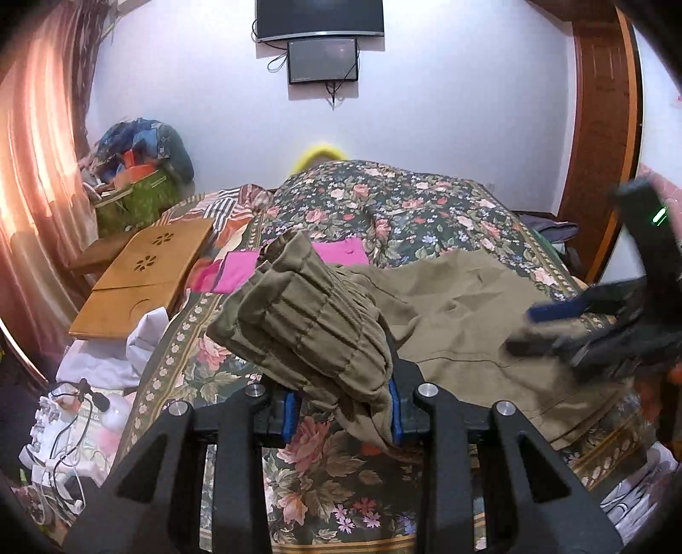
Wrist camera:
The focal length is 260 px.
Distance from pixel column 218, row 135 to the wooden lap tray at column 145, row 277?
about 121.8 cm
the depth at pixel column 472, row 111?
about 136.3 cm
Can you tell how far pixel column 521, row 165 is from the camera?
about 160.3 cm
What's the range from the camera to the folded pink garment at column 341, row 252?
about 46.8 cm
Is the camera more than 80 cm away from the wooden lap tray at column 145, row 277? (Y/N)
N
